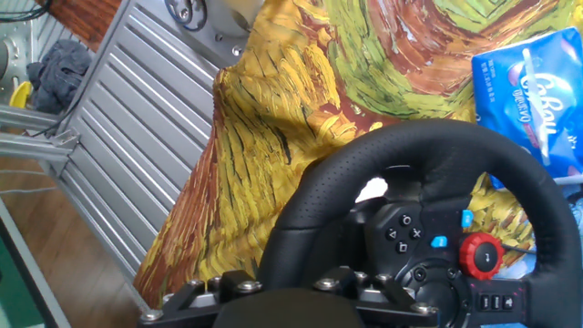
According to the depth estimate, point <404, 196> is 32.6 centimetres from the camera.
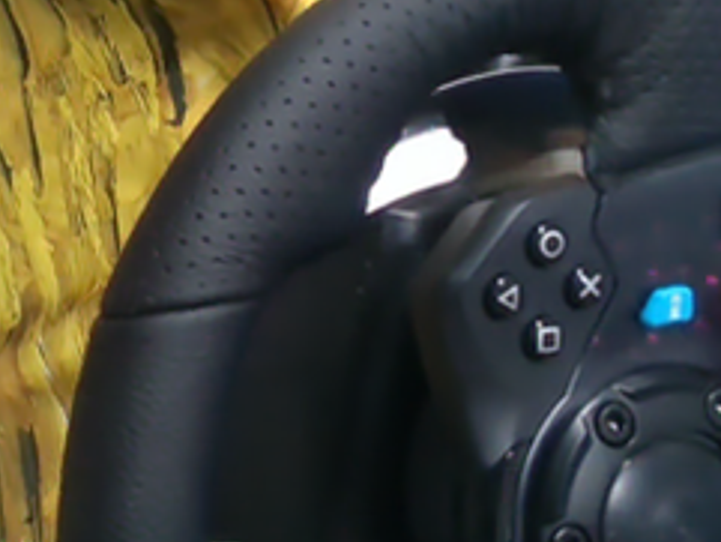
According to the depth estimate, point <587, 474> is 31.0 centimetres from the camera.
